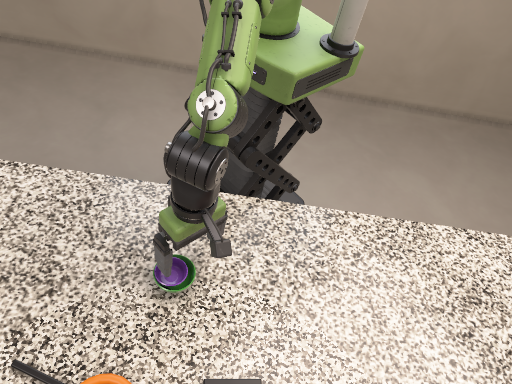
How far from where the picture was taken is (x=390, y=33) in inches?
87.31

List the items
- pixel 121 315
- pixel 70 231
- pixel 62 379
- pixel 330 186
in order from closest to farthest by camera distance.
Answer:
pixel 62 379 → pixel 121 315 → pixel 70 231 → pixel 330 186

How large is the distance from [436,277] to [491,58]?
1.947m

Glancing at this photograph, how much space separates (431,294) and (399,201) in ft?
4.173

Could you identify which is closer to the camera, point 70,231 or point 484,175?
point 70,231

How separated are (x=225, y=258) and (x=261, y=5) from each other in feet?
1.448

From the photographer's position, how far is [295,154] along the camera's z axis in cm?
211.9

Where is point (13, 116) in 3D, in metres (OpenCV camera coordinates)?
(-1.142, -0.356, 1.973)

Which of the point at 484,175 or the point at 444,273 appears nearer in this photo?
the point at 444,273

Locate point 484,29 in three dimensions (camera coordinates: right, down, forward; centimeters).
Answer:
(118.5, -84.3, 217.3)

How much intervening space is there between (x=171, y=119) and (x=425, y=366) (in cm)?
173.1

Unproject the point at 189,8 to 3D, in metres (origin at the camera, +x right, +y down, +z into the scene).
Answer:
(-0.346, -0.954, 2.178)

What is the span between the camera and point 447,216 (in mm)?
2008

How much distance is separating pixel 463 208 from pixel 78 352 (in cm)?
192.9

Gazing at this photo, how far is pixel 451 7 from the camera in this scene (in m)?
2.098

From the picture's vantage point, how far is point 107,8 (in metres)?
2.203

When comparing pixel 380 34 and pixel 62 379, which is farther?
pixel 380 34

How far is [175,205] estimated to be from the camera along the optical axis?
593 mm

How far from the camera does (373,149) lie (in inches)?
88.35

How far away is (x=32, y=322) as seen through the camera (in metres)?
0.655

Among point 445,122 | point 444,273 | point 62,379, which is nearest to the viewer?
point 62,379

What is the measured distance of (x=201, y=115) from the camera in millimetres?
516

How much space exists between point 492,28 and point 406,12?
1.524 feet
